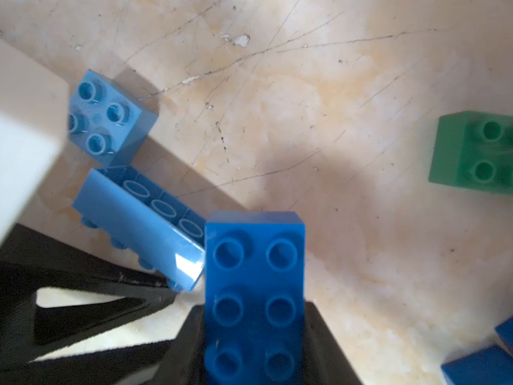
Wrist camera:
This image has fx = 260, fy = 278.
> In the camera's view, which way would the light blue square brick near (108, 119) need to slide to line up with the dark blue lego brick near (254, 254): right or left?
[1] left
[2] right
[2] right
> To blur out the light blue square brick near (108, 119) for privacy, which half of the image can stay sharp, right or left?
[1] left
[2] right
[2] right
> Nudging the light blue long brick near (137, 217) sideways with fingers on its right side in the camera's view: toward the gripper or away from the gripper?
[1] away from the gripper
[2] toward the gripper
[1] away from the gripper
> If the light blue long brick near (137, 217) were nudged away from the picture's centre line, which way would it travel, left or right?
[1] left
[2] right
[1] left
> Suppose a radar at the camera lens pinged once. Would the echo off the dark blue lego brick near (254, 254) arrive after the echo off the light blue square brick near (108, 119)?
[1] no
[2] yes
[1] no
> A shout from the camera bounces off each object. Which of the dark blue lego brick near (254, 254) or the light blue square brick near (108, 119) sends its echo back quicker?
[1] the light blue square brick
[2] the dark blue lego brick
[2] the dark blue lego brick
